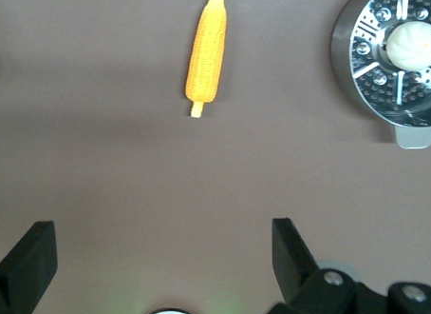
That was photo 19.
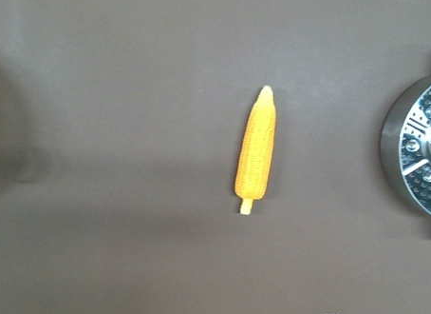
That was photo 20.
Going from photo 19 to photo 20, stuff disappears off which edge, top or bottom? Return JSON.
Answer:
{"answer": "bottom"}
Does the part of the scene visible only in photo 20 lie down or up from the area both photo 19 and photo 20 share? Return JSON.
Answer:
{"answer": "up"}
